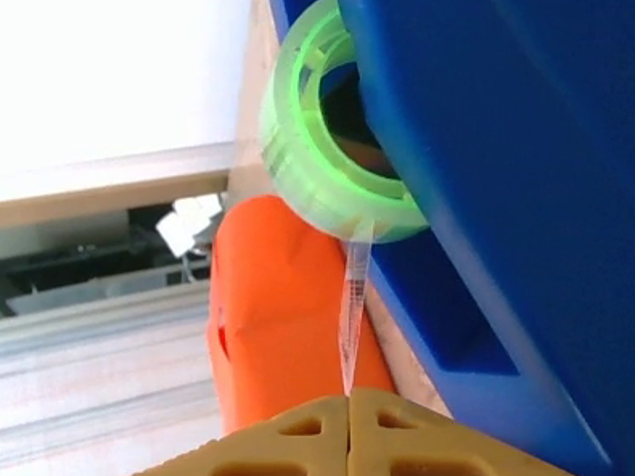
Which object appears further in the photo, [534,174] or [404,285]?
[404,285]

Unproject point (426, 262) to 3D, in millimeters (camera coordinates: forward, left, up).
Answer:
(124, -22, -5)

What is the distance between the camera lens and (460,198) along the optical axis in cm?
8.6

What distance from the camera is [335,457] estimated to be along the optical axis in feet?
0.241

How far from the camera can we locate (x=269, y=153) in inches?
4.16

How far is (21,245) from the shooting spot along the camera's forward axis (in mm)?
3617

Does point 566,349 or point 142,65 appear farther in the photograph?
point 142,65

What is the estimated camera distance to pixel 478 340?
0.396 feet

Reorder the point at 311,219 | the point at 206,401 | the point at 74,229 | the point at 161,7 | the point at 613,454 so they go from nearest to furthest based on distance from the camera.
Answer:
the point at 613,454 → the point at 311,219 → the point at 161,7 → the point at 206,401 → the point at 74,229

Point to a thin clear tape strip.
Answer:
[354,285]

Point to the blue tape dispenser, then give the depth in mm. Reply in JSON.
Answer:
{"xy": [563, 134], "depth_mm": 88}

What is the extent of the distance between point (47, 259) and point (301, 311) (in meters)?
3.705

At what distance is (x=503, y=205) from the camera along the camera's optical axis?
0.087m

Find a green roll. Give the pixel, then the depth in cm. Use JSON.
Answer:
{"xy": [323, 126], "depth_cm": 9.7}

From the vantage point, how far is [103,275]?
3763 mm

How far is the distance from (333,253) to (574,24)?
0.247 meters

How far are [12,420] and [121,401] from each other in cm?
14.1

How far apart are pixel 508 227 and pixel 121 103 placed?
59.7 centimetres

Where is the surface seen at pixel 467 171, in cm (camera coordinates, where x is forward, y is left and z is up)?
(8.6, -2.1, 0.9)

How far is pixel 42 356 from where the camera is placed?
3.069ft
